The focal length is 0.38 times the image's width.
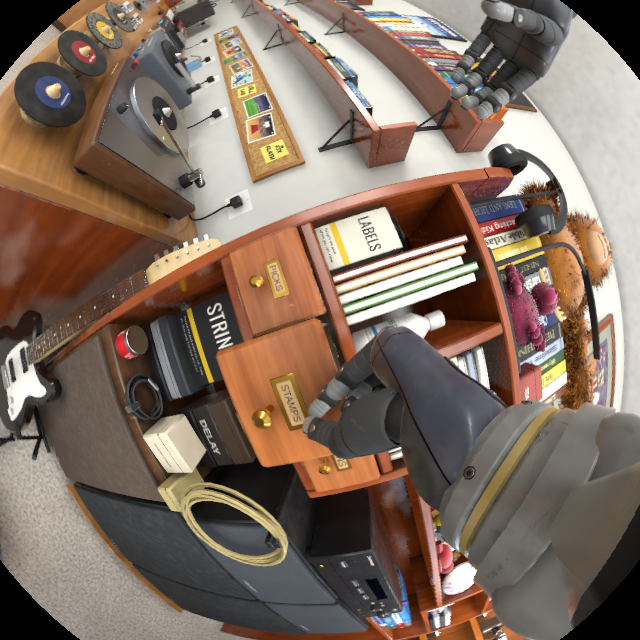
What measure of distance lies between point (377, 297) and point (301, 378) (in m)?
0.169

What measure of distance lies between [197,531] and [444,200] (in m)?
0.725

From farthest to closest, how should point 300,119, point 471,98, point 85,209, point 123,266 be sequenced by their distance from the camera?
1. point 300,119
2. point 123,266
3. point 85,209
4. point 471,98

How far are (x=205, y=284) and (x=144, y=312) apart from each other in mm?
156

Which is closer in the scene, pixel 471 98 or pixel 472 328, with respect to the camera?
pixel 471 98

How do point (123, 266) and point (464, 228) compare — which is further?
point (123, 266)

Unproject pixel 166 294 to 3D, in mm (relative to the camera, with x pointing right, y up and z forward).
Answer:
(-273, 45, 368)

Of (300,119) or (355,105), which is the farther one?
(300,119)

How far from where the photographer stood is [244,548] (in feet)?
0.996

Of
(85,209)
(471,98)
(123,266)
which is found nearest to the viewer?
(471,98)

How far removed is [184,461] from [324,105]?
41.62 inches

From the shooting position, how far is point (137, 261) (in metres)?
0.517

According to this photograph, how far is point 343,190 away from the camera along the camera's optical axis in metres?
0.599

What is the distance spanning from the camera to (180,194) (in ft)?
1.427

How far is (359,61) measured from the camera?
1.886ft

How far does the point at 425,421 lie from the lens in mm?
71

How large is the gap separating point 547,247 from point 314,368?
0.482 meters

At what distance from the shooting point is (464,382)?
76 mm

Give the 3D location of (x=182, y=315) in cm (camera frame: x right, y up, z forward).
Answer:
(-28.8, 0.9, 44.9)

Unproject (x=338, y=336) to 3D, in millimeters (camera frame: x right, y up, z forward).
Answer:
(24, -21, 310)

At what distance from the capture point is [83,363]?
1.090 feet

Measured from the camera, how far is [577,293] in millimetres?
338

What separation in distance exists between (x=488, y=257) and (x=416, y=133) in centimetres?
58.8
